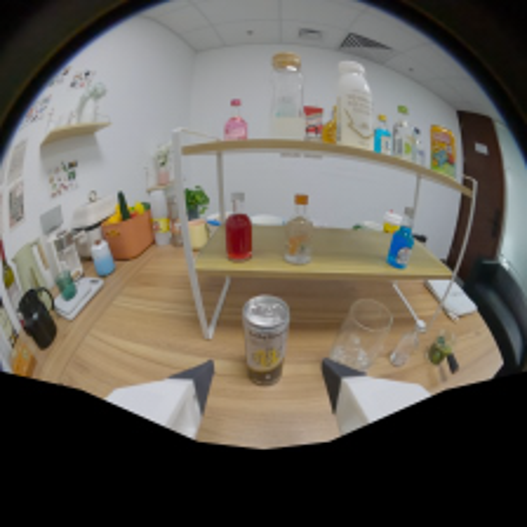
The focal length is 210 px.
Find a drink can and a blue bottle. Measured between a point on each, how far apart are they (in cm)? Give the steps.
Drink can: pixel (267, 339), depth ≈ 21.7 cm
Blue bottle: pixel (401, 245), depth ≈ 26.8 cm
Gap in the image plane ≈ 23.9 cm
Depth gap = 26.8 - 21.7 = 5.1 cm
Total distance = √(gap in the image plane² + depth gap²) = √(23.9² + 5.1²) = 24.4 cm
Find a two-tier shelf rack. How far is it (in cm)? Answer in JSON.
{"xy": [342, 250], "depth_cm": 34.1}
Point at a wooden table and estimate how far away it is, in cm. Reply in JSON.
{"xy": [154, 335], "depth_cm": 36.1}
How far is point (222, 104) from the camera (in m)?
1.539
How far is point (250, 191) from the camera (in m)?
2.002
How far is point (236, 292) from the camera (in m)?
0.497
